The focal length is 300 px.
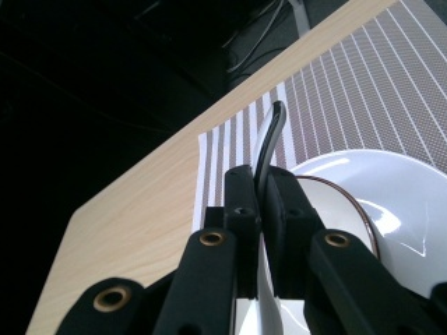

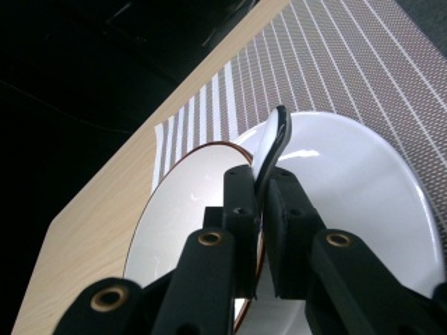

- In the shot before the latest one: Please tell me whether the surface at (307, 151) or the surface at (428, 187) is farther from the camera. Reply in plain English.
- My answer is the surface at (307, 151).
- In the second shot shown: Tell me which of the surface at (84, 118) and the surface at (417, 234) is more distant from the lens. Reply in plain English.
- The farther one is the surface at (84, 118).
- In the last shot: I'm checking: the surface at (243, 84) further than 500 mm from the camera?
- No
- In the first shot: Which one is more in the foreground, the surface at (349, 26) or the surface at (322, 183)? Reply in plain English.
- I'd say the surface at (322, 183).
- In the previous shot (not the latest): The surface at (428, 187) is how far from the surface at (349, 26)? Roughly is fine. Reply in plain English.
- About 224 mm apart.
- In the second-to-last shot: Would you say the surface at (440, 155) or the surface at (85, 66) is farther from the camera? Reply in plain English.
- I'd go with the surface at (85, 66).
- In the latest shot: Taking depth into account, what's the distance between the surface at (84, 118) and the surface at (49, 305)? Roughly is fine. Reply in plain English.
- They're about 1191 mm apart.
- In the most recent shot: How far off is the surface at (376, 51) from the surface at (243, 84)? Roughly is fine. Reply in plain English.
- roughly 138 mm
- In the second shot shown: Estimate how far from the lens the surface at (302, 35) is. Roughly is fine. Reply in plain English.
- I'd estimate 264 mm.
